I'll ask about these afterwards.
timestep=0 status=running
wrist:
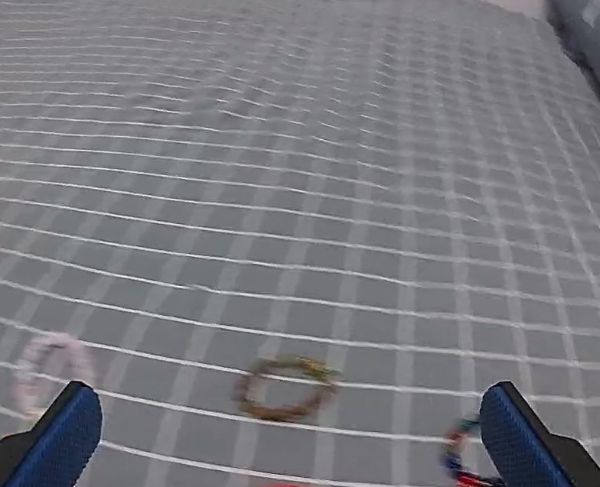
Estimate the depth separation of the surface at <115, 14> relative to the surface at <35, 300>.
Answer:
About 49.0 cm
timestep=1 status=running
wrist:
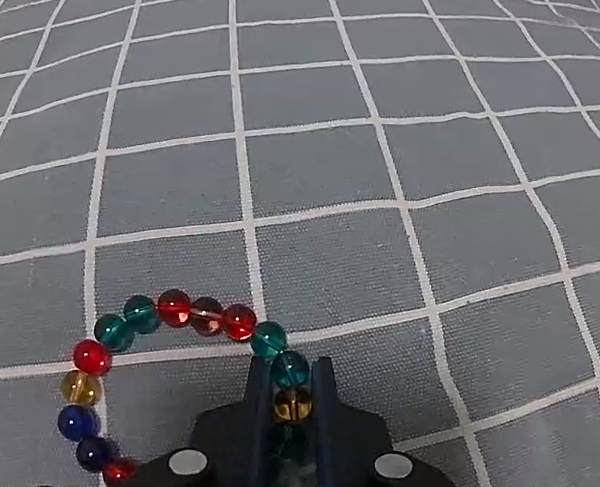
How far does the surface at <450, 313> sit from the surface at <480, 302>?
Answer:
About 1.1 cm
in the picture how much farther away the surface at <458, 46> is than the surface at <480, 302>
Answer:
About 6.7 cm
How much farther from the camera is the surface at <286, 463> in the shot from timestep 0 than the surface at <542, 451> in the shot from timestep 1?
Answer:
15.8 cm
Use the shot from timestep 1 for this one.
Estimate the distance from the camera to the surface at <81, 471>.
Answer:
About 10.2 cm
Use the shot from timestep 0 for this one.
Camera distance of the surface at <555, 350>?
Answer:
About 34.5 cm
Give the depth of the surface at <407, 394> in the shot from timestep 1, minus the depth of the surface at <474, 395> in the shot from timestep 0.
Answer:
-19.4 cm
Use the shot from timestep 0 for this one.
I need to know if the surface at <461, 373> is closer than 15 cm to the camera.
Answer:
No
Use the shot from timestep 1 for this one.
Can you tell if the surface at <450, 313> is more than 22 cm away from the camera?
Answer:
No
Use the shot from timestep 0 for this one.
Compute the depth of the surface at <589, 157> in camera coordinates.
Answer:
About 60.8 cm
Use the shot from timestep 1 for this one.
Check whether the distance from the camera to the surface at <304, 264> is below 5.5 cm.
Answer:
No
